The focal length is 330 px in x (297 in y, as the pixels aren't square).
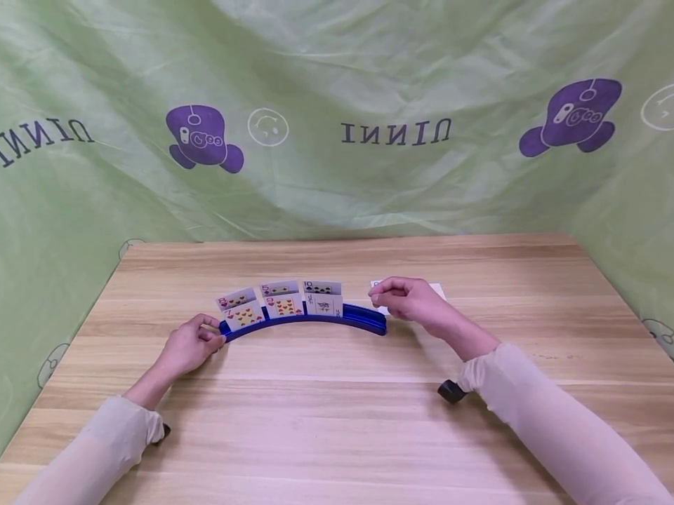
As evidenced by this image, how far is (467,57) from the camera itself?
482 millimetres

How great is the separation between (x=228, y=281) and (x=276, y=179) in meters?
0.258

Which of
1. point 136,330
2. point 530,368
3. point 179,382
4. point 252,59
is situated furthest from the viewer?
point 136,330

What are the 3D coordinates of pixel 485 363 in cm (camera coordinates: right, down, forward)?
(18.0, 15.0, 42.5)

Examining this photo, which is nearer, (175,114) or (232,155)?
(175,114)

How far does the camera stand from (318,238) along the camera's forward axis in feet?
2.532

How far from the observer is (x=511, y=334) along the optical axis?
23.12 inches

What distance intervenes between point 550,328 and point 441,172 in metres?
0.350

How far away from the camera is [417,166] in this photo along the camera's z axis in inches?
24.25

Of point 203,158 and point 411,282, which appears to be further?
point 203,158

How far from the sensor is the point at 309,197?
2.168ft

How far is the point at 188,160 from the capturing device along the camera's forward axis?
0.579 metres

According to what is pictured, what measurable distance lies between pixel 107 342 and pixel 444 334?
58.6 centimetres

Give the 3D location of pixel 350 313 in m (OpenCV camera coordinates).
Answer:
(0.022, 0.121, 0.586)

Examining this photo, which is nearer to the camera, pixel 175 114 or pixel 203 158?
pixel 175 114

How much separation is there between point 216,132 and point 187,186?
0.507 feet

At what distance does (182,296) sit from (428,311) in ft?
1.558

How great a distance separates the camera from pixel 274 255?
0.735 m

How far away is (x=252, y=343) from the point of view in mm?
571

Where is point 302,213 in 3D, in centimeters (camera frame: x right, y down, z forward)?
(-7.4, -9.1, 67.8)

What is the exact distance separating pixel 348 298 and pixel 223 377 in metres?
0.267

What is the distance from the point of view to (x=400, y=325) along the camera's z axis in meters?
0.605

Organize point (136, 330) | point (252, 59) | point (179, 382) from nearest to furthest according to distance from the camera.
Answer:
1. point (252, 59)
2. point (179, 382)
3. point (136, 330)
